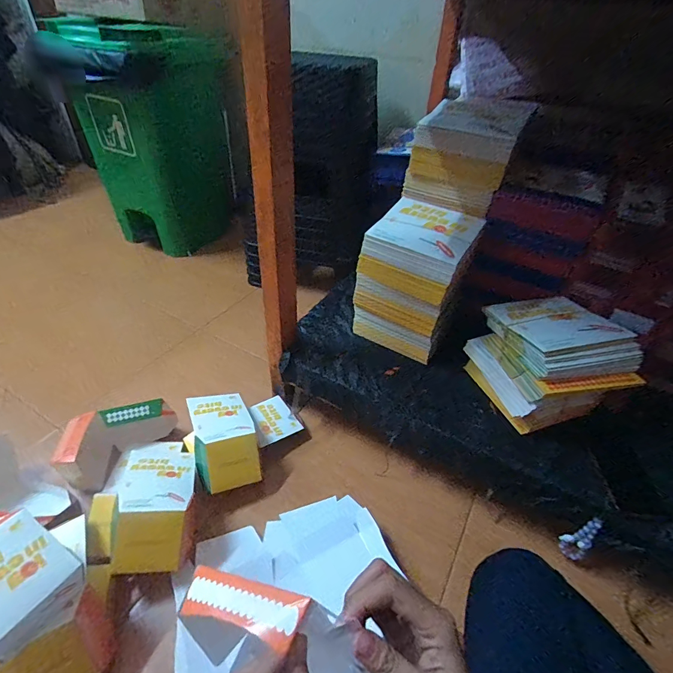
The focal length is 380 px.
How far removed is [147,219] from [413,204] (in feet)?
3.28

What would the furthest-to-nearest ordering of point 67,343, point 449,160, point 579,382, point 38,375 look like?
point 67,343 → point 38,375 → point 449,160 → point 579,382

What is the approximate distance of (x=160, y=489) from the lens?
0.59 m

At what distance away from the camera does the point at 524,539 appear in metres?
0.67

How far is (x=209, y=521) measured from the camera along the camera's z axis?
656 millimetres

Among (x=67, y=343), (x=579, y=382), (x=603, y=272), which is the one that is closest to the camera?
(x=579, y=382)

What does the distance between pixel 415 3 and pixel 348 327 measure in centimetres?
89.5

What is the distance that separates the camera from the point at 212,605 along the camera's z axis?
0.28 m

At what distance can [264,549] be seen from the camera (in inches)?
24.46

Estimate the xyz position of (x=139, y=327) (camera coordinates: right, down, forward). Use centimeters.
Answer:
(-56.7, -2.5, 110.5)

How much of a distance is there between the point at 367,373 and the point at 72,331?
89.0 centimetres

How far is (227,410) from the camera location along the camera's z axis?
0.76 m

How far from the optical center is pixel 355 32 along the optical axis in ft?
3.85

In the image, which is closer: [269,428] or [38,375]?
[269,428]

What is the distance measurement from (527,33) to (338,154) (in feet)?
1.58

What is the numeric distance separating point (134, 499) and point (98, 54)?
1097 mm

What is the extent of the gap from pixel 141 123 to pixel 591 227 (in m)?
1.17

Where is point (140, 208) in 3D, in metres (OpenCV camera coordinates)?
(-0.667, -0.437, 1.302)

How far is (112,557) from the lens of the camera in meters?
0.56

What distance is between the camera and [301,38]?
4.175ft

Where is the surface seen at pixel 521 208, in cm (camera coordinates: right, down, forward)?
(35.3, -24.4, 72.9)

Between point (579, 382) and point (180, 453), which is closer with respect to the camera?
point (579, 382)

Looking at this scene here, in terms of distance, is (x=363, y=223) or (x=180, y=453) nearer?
(x=180, y=453)
